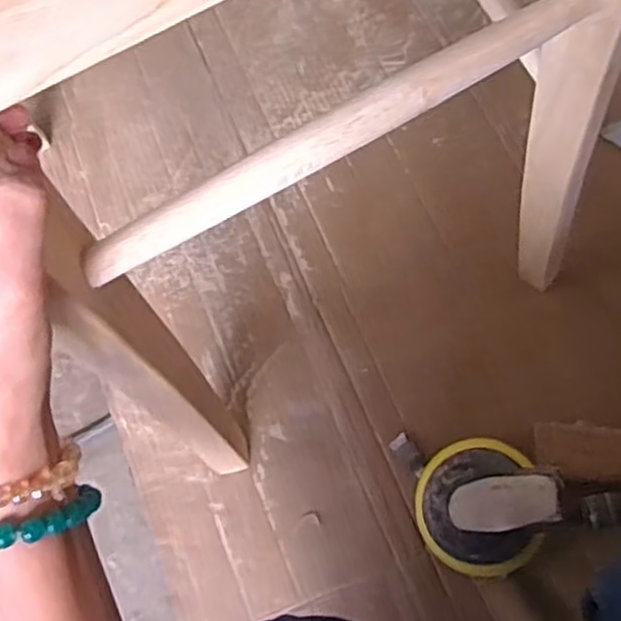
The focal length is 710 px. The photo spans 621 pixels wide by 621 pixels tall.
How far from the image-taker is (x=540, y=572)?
62.2cm

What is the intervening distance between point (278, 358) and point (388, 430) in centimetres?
13.3

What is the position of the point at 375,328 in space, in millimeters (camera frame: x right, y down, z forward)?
(69, 19, 738)

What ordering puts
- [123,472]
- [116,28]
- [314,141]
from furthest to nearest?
[123,472], [314,141], [116,28]

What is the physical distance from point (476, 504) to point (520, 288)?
0.255 meters

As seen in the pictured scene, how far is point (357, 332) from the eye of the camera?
2.419ft

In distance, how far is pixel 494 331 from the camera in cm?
72.5

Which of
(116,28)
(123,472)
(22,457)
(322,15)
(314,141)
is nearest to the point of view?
(116,28)

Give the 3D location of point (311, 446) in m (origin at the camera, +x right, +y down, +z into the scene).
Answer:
(0.002, 0.131, 0.696)

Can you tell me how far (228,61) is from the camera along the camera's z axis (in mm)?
874

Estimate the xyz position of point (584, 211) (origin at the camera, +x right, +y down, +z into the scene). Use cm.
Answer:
(27.6, -10.0, 69.0)

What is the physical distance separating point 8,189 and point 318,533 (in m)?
0.493

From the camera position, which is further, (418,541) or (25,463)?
(418,541)

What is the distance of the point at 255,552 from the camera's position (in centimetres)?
67.2

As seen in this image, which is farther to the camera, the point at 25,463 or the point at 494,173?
the point at 494,173

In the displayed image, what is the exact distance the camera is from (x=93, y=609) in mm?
326

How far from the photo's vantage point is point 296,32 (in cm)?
87.2

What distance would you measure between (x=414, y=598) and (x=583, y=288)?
0.342m

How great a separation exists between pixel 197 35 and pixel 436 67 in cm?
60.2

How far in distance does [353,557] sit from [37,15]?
55.5 cm

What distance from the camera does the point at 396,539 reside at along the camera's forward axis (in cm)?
65.8

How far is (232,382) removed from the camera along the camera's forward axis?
0.727 m

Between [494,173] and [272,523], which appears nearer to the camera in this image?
[272,523]
